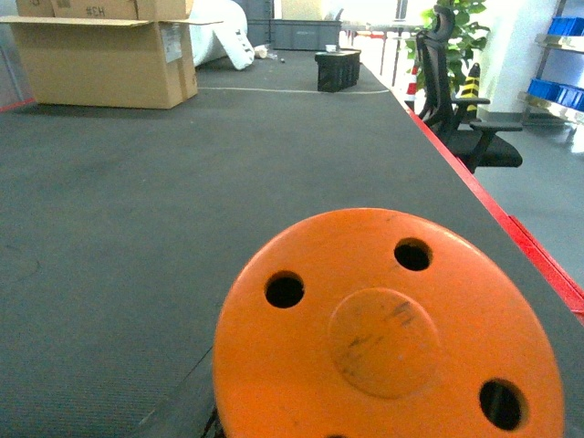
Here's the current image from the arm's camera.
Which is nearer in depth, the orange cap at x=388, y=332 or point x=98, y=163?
The orange cap at x=388, y=332.
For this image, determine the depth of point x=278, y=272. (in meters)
0.078 m.
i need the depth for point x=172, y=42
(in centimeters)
112.7 cm.
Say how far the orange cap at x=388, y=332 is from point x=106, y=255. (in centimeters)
49.6 cm.
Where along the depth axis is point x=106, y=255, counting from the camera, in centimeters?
48.4 cm.
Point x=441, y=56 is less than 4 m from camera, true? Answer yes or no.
Yes.
